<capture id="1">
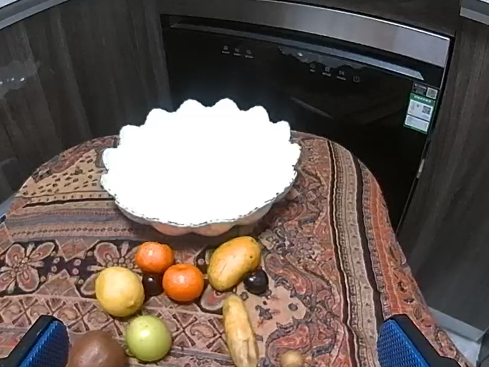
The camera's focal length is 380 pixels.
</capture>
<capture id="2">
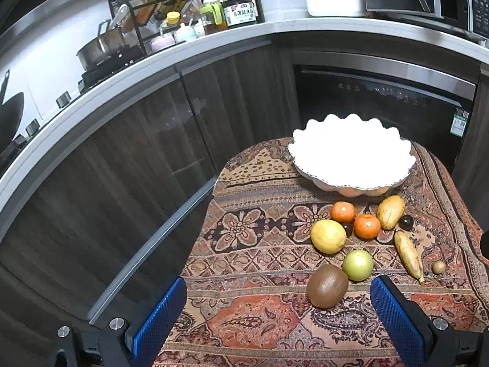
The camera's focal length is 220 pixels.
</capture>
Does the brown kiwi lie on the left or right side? right
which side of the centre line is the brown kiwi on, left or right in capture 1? left
